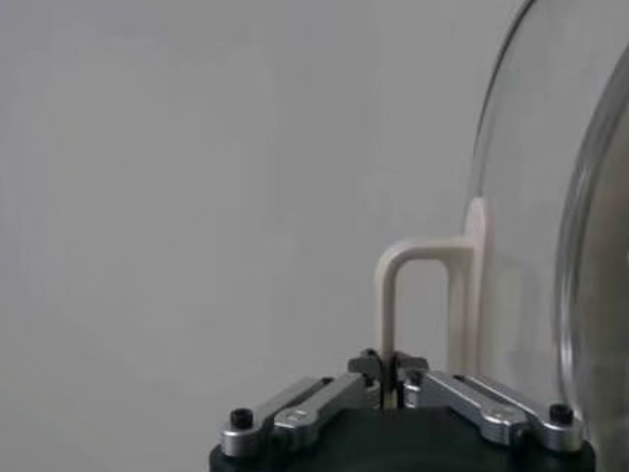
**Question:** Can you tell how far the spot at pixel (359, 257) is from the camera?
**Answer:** 52.7 cm

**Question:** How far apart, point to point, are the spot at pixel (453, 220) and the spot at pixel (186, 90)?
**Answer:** 32.9 cm

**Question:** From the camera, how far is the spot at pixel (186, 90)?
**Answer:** 55.5 cm

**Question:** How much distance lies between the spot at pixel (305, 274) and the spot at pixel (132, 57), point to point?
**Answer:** 31.1 cm

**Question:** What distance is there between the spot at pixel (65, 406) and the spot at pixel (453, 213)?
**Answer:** 50.3 cm

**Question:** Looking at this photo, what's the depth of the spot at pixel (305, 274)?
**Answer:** 53.6 cm

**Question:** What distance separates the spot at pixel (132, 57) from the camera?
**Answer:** 56.5 cm

